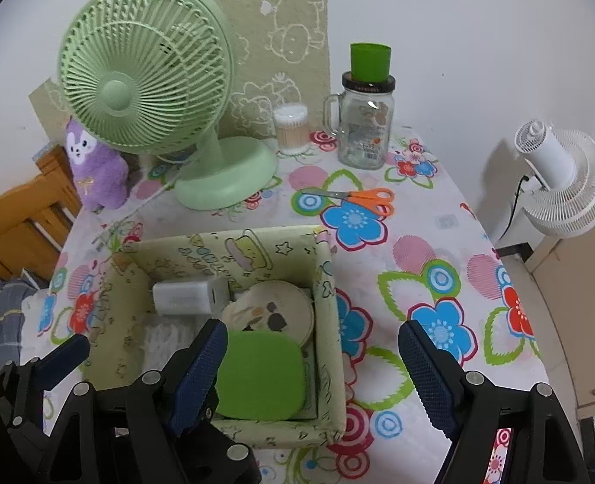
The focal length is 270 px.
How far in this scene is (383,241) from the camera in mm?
305

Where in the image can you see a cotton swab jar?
(290,127)

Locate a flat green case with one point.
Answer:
(260, 379)

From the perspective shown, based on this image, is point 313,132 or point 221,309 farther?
point 313,132

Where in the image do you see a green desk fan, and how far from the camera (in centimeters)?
(141, 86), 18.0 centimeters

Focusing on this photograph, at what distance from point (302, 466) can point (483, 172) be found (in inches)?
30.54

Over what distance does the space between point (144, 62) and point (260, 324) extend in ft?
0.82

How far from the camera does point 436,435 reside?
0.17 meters

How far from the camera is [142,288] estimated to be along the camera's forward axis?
0.772 feet

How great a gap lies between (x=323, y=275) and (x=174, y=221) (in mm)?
278

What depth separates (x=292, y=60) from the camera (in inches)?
14.53

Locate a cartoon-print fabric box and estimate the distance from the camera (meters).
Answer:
(329, 303), 0.164 meters

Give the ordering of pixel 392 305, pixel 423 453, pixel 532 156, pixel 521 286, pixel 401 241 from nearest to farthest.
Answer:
pixel 423 453 < pixel 392 305 < pixel 401 241 < pixel 532 156 < pixel 521 286

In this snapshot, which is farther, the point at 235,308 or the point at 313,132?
the point at 313,132

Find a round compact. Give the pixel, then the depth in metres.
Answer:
(271, 309), 0.225 metres

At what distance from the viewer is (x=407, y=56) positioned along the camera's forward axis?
0.37 metres

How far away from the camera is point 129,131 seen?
0.734 feet

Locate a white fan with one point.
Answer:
(565, 182)

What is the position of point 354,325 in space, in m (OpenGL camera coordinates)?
(0.055, -0.082, -0.248)

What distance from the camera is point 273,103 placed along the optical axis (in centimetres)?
43.1

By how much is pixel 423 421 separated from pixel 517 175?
80.3 cm

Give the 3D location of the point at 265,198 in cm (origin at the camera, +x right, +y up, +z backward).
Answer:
(-4.5, 6.0, -36.8)

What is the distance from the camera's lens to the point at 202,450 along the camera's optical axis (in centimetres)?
6.5
